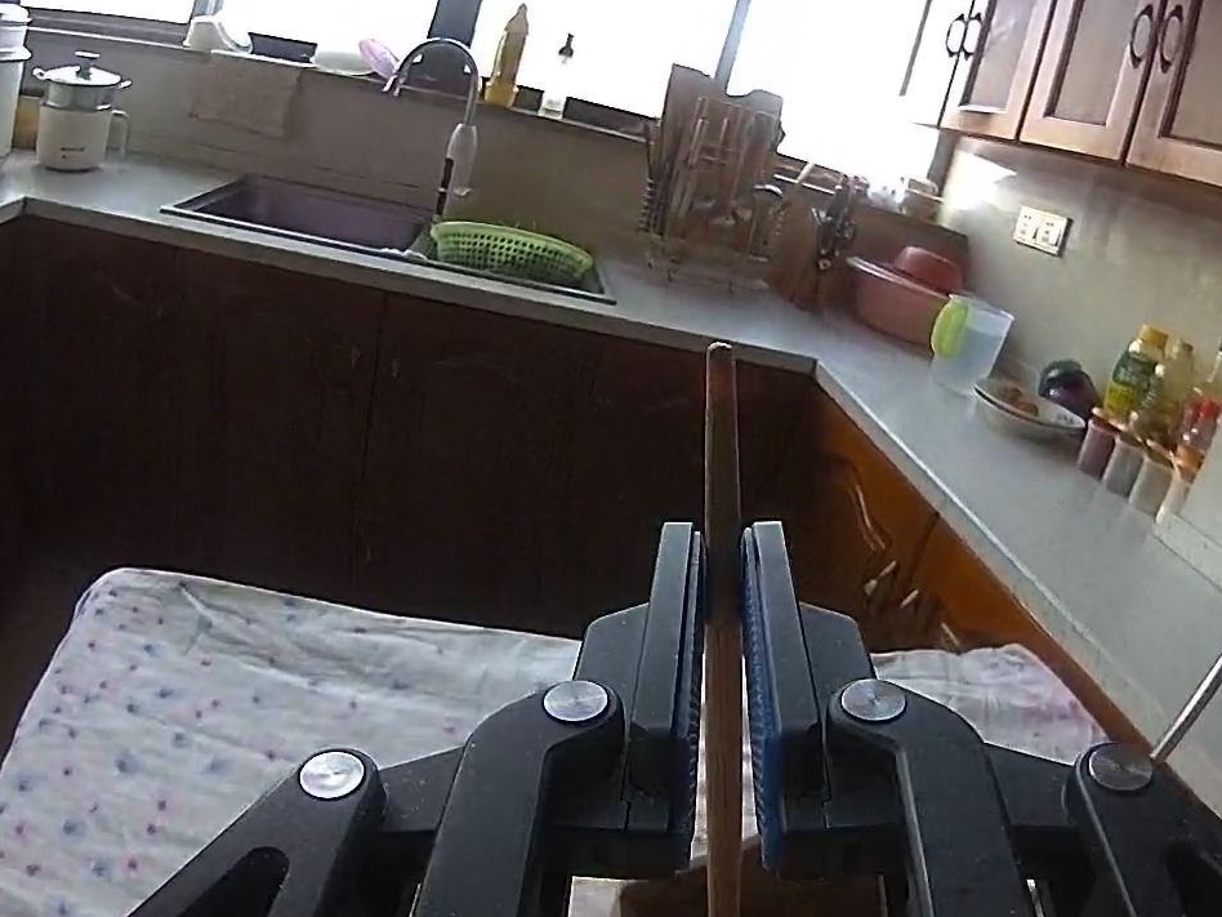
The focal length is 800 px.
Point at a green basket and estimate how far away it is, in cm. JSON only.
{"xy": [505, 250], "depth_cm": 126.8}
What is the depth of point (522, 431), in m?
1.253
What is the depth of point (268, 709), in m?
0.374
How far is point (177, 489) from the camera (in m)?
1.121
